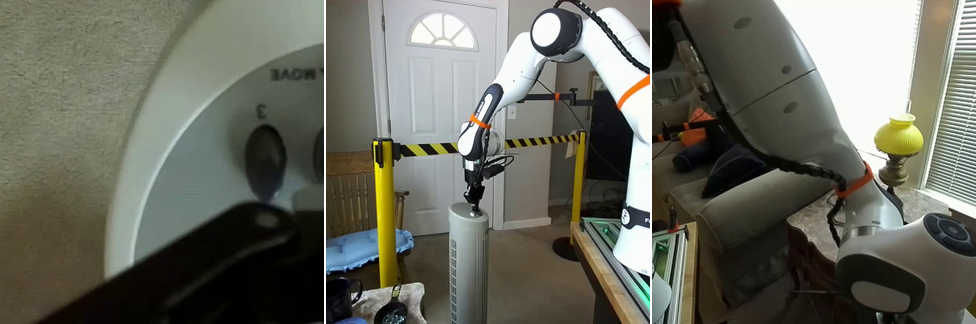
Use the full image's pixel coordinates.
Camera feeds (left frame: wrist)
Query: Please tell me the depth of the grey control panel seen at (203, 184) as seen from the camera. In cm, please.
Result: 17.0 cm
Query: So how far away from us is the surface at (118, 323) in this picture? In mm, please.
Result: 97 mm
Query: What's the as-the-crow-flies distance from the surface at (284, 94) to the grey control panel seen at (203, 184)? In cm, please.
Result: 3.1 cm
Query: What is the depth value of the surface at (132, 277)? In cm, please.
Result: 10.7 cm
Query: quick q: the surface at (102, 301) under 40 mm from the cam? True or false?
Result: false
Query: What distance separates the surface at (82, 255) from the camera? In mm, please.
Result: 1055 mm
